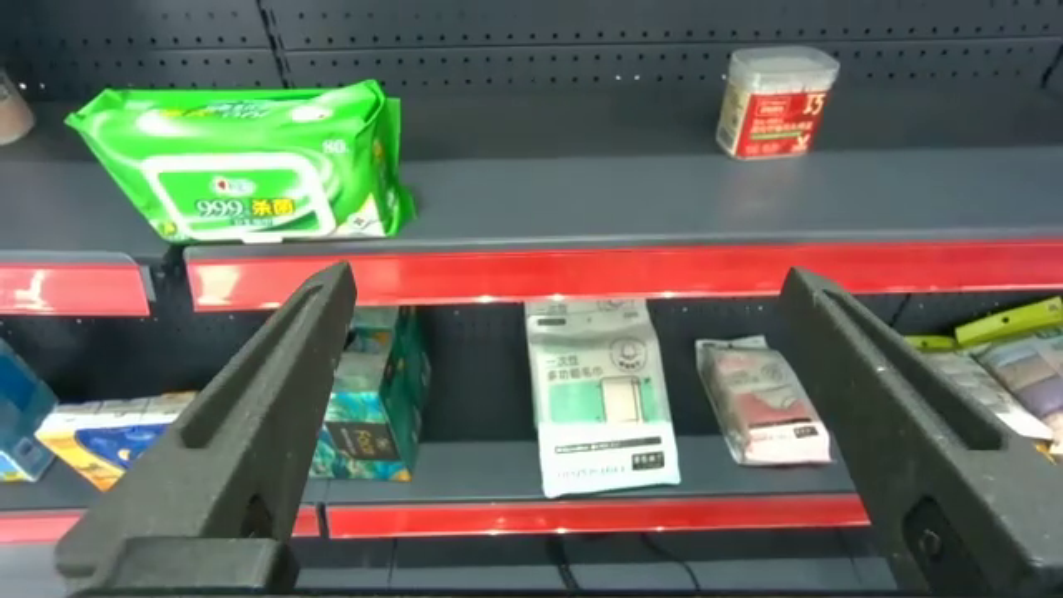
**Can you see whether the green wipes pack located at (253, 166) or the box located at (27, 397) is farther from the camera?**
the box

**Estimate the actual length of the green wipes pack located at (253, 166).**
20.5cm

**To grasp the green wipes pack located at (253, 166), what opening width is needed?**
10.5cm

